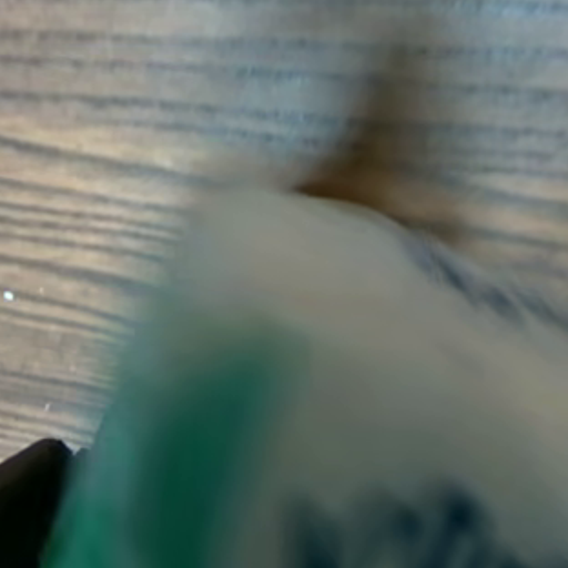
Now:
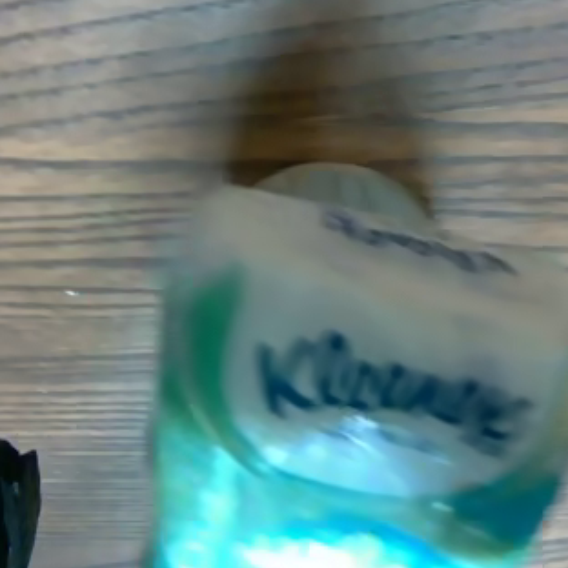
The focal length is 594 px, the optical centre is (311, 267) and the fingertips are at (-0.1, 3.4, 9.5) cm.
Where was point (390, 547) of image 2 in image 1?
out of view
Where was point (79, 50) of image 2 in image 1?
[70, 20]
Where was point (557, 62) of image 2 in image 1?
out of view
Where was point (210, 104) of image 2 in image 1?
[209, 111]
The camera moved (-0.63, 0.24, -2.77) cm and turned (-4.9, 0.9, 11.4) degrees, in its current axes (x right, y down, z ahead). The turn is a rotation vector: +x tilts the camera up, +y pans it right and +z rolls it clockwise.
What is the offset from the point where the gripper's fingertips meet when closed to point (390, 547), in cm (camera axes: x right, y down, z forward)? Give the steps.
Match in image 1: out of view, so can't triangulate
Depth by eye ≈ 9.8 cm
Right of the camera = (x − centre x) × depth ÷ focal length = (390 − 311) × 9.8 ÷ 594 = 1.3 cm
Down from the camera = (y − centre y) × depth ÷ focal length = (547 − 267) × 9.8 ÷ 594 = 4.6 cm
From the fingertips = (right, down, depth) − fingertips = (1.3, 4.6, 9.8) − (-0.1, 3.4, 9.5) = (1.4, 1.2, 0.3) cm
If I closed now, would that point be between the fingertips? maybe
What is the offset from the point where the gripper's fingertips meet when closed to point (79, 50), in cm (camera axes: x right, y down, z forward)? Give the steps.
Match in image 1: (70, 20)
Lens distortion: small
With the camera's turn undone = (70, 20) rotated by (4.9, -0.9, -11.4) degrees = (-1, 13)
Shift in x = -1 − 79 = -80 px
Pixels from centre = -1 − 311 = -312 px
Depth = (focal length × move right − pixels from centre × move ahead) ÷ shift = (594 × (-0.63) − (-312) × (-2.77)) ÷ (-80) = (-374.22 − 864.24) ÷ (-80) = -1238.46 ÷ (-80) = 15.5 cm
Right of the camera = (x − centre x) × depth ÷ focal length = (79 − 311) × 15.5 ÷ 594 = -6.1 cm
Down from the camera = (y − centre y) × depth ÷ focal length = (50 − 267) × 15.5 ÷ 594 = -5.7 cm
From the fingertips = (right, down, depth) − fingertips = (-6.1, -5.7, 15.5) − (-0.1, 3.4, 9.5) = (-6.0, -9.1, 6.0) cm
If I closed now, would that point be between the fingertips? no
